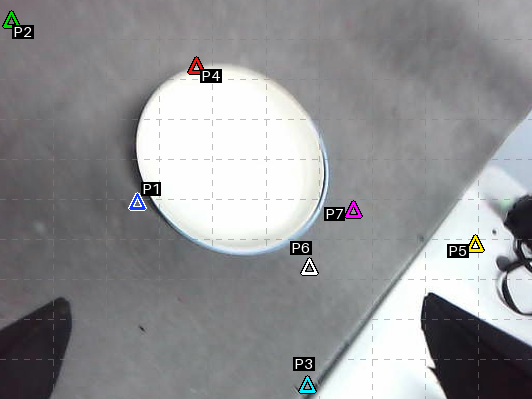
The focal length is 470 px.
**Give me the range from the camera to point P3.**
0.462 meters

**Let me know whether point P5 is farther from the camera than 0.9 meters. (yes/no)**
no

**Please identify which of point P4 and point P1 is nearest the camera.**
point P1

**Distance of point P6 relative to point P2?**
0.425 meters

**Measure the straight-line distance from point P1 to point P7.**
0.238 meters

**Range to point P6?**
0.506 meters

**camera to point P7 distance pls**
0.543 meters

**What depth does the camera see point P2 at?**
0.515 meters

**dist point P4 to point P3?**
0.370 meters

